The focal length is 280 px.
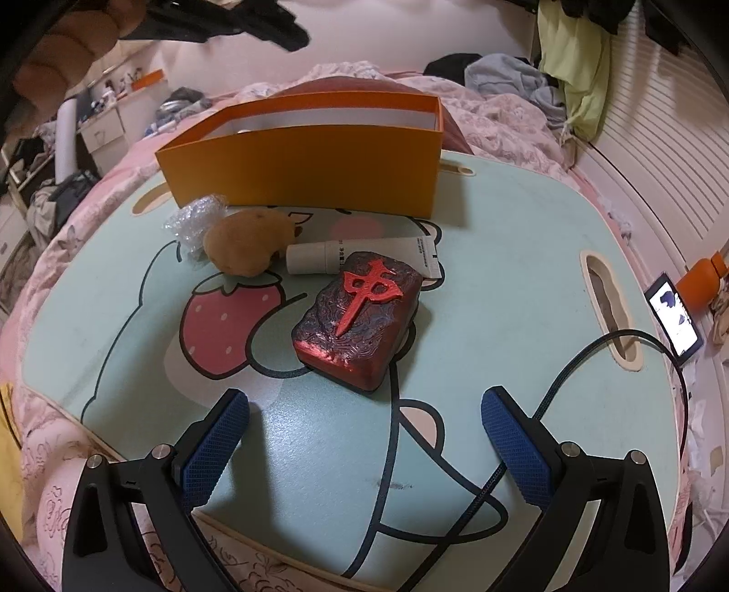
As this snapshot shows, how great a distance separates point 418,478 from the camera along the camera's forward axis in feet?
0.311

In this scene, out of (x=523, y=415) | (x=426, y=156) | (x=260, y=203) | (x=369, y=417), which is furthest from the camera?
(x=260, y=203)

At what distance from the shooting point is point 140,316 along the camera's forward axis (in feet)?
0.477

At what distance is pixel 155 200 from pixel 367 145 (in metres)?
0.283

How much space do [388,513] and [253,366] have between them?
8.9 cm

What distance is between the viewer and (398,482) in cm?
9.4

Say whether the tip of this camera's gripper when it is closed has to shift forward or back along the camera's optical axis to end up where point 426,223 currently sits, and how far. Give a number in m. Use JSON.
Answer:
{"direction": "forward", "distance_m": 0.057}

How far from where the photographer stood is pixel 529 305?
143 millimetres

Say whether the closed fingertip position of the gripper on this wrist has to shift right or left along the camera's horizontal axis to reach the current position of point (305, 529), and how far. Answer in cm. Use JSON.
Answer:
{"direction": "left", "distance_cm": 2.4}

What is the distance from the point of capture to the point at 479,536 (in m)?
0.077

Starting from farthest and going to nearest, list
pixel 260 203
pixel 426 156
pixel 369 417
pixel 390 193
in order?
1. pixel 260 203
2. pixel 390 193
3. pixel 426 156
4. pixel 369 417

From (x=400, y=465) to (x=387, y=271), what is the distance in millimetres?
81

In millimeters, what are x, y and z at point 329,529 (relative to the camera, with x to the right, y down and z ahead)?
(-13, 84, 83)

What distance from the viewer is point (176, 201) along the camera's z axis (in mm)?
214

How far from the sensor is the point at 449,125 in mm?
283

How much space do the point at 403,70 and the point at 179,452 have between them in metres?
1.402

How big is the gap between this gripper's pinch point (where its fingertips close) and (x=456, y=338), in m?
0.050

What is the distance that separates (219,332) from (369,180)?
0.131 metres

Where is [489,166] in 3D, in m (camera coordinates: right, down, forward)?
(0.133, -0.151, 0.249)

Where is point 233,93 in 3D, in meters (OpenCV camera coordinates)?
(-0.660, -1.092, 0.987)

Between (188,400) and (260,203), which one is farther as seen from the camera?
(260,203)

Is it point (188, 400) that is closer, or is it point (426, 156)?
point (188, 400)

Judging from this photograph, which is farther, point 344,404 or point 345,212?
point 345,212

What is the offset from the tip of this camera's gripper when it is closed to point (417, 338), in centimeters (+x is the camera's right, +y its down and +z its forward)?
(2.4, -2.2, 0.4)

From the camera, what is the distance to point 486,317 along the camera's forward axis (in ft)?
0.456

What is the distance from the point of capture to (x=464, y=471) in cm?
9.5

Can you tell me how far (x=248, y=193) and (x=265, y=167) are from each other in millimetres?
33
